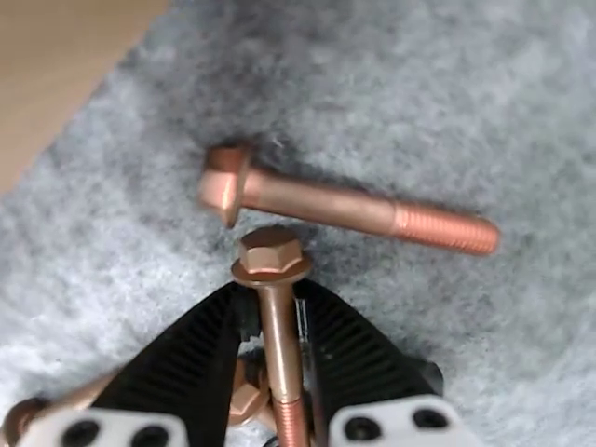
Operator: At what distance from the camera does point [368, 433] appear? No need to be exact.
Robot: approx. 8 cm
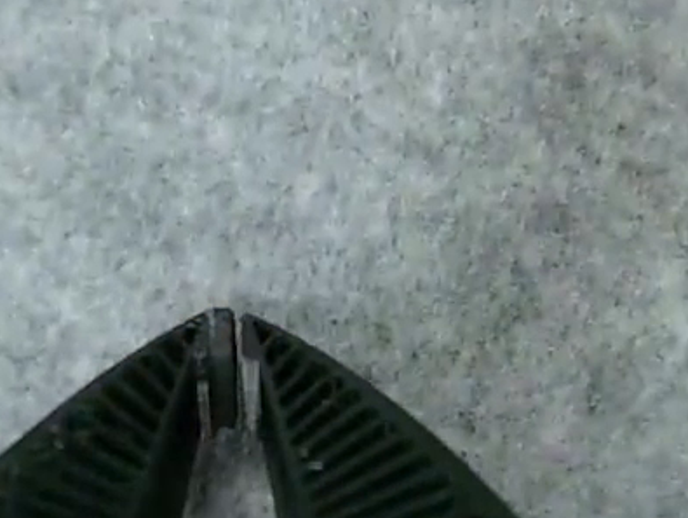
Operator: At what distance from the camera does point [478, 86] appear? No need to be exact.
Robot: approx. 14 cm
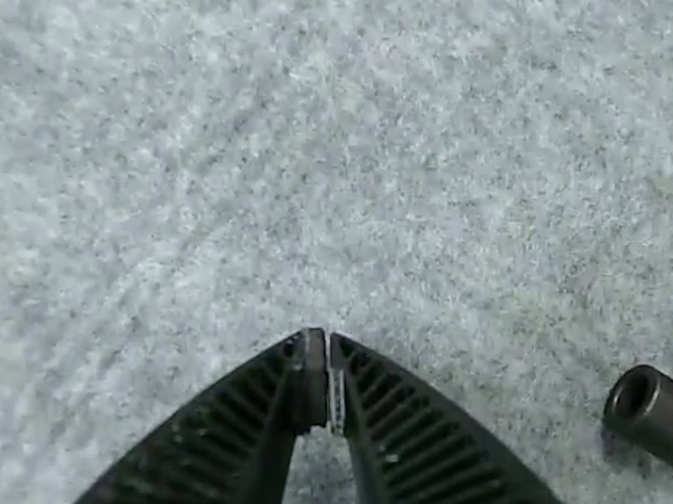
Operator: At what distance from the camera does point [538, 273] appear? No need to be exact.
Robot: approx. 16 cm
